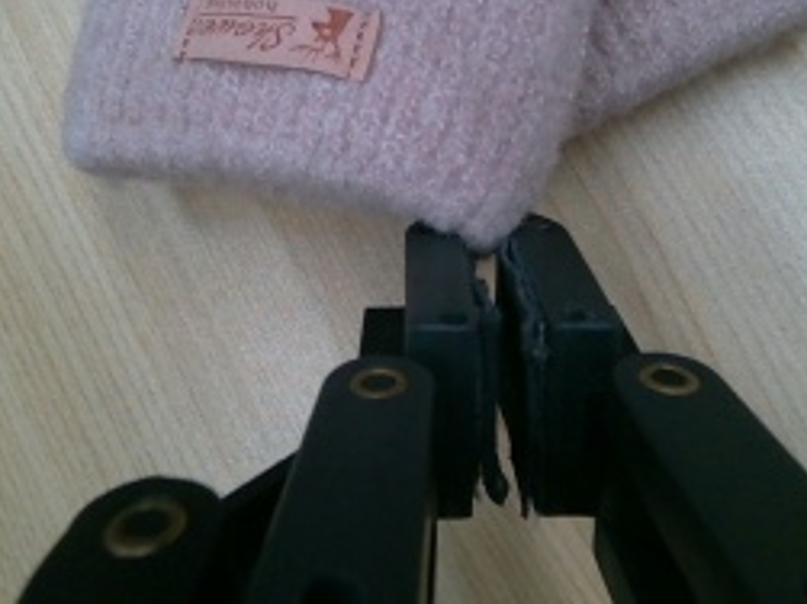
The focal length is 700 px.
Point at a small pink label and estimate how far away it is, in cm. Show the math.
Pixel: (278, 33)
Edge pixels: (184, 22), (375, 45)
Size in pixels = sqrt((375 - 184)**2 + (45 - 22)**2) = 192 px
Physical size ~ 3.1 cm
Distance from the camera = focal length * physical size / size in pixels = 700 * 3.1 / 192 = 11.3 cm
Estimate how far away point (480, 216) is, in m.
0.089
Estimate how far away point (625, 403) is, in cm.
6.6
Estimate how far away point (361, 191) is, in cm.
10.5
